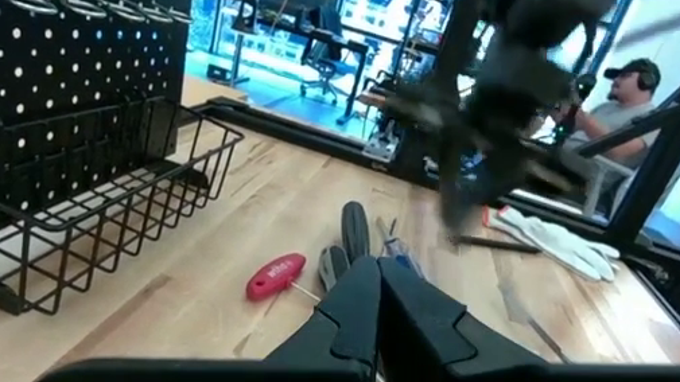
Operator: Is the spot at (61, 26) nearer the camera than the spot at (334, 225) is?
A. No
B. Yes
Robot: B.
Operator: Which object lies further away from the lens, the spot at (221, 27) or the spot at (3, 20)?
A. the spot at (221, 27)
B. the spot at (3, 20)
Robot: A.
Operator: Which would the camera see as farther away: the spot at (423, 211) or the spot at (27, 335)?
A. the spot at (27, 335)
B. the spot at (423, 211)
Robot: B.
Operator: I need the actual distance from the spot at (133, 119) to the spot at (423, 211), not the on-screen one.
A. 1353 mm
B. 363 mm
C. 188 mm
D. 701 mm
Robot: B.
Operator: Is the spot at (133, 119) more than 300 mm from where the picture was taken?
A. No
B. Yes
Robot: B.
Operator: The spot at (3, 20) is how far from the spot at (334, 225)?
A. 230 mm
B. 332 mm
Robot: B.
